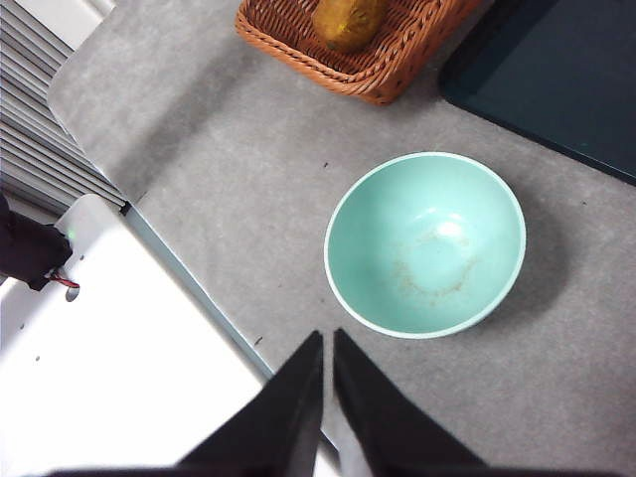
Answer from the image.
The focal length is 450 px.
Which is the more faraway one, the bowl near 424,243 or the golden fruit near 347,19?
golden fruit
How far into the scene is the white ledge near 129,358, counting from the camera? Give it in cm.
38.9
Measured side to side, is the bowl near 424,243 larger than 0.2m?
No.
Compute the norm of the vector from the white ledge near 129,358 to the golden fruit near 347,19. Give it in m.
0.344
